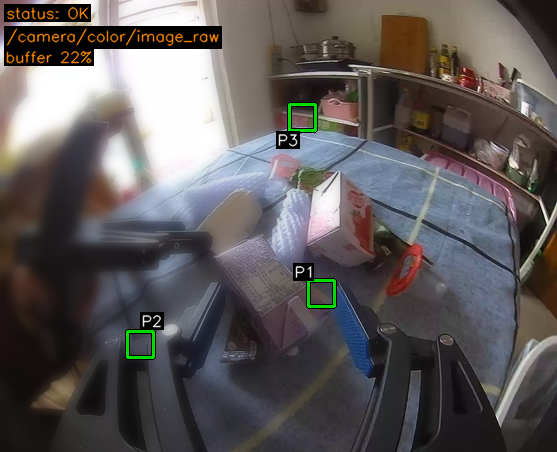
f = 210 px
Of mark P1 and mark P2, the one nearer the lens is mark P2.
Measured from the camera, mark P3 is 122.6 cm away.
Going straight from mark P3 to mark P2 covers 142.2 cm.
